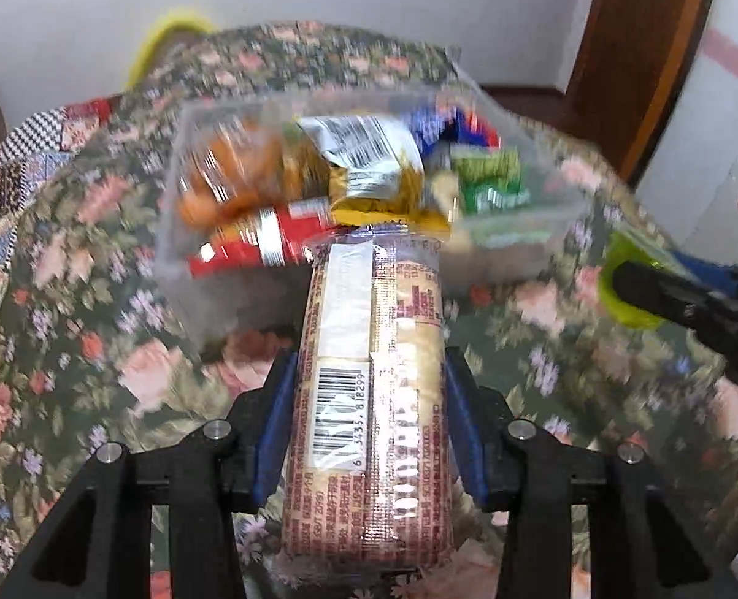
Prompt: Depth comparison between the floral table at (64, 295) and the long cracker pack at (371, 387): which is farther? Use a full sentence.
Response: Of the floral table at (64, 295) and the long cracker pack at (371, 387), the more remote from the camera is the floral table.

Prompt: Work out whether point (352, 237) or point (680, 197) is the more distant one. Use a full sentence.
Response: As for point (352, 237) and point (680, 197), the farther away is point (680, 197).

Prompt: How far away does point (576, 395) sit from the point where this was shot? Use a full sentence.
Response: By my estimate, point (576, 395) is 0.204 meters from the camera.

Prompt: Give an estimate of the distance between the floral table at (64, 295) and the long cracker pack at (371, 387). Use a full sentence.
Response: In the real scene, the floral table at (64, 295) and the long cracker pack at (371, 387) are separated by 0.257 meters, point to point.

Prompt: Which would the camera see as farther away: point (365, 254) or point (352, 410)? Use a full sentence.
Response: Of point (365, 254) and point (352, 410), the camera is farther from point (365, 254).

